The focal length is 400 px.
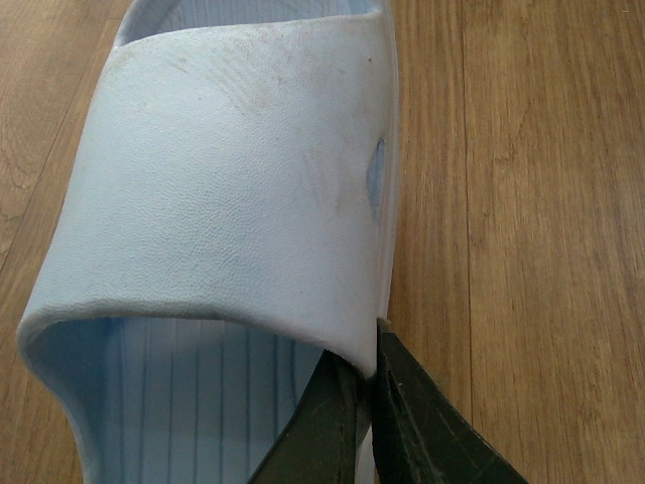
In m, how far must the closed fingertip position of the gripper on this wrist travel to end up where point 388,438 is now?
0.032

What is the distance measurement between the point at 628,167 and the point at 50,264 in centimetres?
21.8

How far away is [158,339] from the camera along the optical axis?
0.120 meters

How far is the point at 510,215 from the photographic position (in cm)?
17.4

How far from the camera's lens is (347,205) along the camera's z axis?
0.082m

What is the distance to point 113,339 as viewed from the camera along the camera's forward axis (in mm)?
111

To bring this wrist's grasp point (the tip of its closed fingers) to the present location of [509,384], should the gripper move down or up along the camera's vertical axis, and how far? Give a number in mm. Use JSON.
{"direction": "down", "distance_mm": 29}

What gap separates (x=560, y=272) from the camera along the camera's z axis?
16.2 cm

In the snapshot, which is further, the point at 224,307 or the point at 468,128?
the point at 468,128

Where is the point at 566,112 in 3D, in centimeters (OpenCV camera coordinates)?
(11.8, -6.5, 19.3)

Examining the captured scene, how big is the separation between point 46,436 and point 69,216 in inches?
4.57

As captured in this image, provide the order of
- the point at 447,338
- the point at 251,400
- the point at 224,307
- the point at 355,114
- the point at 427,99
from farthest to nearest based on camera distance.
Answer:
the point at 427,99 → the point at 447,338 → the point at 251,400 → the point at 355,114 → the point at 224,307

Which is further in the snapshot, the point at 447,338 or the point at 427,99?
the point at 427,99

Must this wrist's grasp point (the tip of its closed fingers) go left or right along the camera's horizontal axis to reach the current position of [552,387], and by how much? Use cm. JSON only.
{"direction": "right", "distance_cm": 7.5}

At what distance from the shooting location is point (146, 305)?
65 mm

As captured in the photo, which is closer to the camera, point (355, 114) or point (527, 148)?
point (355, 114)

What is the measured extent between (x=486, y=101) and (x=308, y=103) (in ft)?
0.494

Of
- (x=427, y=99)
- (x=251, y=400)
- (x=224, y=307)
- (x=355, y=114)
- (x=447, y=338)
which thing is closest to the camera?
(x=224, y=307)

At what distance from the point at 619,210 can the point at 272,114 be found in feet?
0.539

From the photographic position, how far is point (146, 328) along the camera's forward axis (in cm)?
11.9

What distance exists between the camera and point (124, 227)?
7.2cm

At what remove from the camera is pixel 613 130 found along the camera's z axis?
18.6 centimetres

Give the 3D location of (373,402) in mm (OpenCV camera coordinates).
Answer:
(10, 31, 80)

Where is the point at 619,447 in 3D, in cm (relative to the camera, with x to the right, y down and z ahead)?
(10.2, 6.8, 13.6)

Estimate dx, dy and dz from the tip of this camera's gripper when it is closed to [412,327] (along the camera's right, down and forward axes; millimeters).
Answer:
(27, 10, 57)

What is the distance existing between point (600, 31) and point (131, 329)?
262 millimetres
